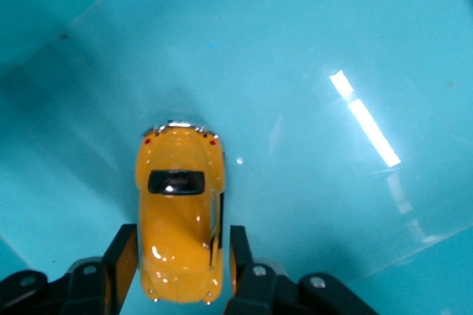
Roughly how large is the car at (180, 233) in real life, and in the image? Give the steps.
True size ≈ 9.0 cm
Opposite edges: (180, 123), (180, 302)
Apparent size = 302 - 123 = 179 px
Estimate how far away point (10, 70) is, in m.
0.171
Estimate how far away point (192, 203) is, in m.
0.148
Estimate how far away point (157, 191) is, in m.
0.146
